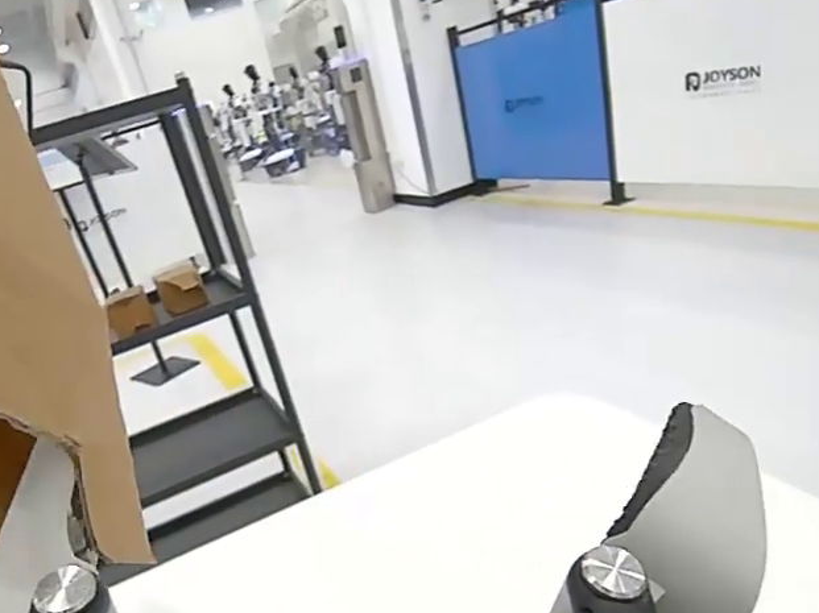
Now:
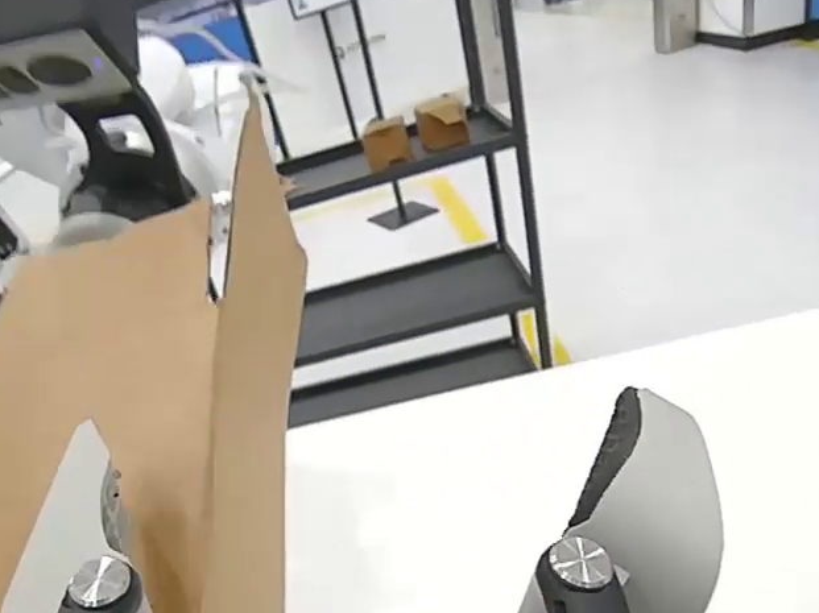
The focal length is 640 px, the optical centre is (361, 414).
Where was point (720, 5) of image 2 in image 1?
[408, 173]
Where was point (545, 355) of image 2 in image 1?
[314, 482]
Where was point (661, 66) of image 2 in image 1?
[371, 223]
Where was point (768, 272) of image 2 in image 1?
[489, 381]
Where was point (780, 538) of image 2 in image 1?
[499, 612]
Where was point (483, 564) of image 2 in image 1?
out of view
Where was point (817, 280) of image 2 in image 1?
[527, 382]
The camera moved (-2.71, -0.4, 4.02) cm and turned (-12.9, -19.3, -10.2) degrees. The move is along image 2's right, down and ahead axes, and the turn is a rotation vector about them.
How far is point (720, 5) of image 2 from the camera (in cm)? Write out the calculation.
Same point in image 1: (408, 173)
Lens distortion: too large to triangulate
Depth by eye ~ 363.1 cm
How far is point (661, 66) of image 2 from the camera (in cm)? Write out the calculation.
Same point in image 1: (371, 223)
Lens distortion: too large to triangulate
Depth by eye ~ 394.6 cm
